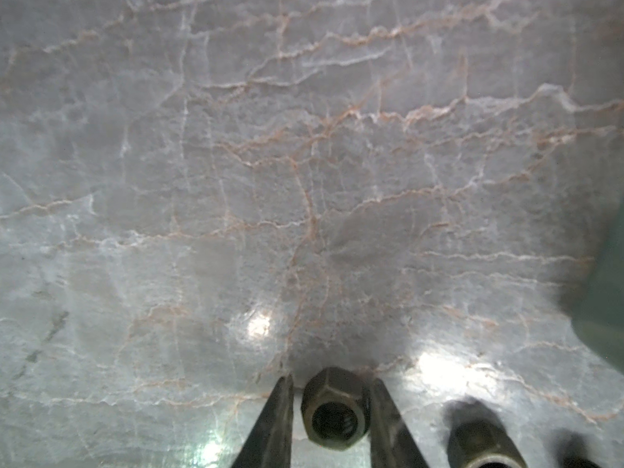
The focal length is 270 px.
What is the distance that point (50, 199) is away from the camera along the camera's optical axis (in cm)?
9.5

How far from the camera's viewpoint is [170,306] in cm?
9.8

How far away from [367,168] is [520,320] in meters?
0.068

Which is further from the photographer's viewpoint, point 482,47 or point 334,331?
point 334,331

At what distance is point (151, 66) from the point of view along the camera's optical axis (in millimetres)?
83

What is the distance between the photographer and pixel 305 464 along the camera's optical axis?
10.5 centimetres

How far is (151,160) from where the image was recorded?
3.49 inches

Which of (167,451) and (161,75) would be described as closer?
(161,75)

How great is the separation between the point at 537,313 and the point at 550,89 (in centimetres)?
6.3

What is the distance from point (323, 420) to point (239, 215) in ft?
0.235

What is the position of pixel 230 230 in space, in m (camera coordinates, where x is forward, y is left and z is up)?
(0.090, 0.026, 0.001)

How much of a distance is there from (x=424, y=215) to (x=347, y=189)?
0.081ft

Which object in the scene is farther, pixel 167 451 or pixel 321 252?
pixel 167 451

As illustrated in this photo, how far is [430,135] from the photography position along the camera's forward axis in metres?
0.077

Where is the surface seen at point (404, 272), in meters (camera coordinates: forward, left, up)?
(0.086, -0.030, -0.012)

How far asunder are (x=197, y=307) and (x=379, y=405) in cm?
6.7

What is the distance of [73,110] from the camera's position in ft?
0.290

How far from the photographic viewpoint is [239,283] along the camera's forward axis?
0.307 feet

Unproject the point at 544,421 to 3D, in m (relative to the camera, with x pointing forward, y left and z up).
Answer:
(0.090, -0.082, -0.062)

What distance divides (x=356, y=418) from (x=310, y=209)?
0.067 meters

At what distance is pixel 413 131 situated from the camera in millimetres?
78
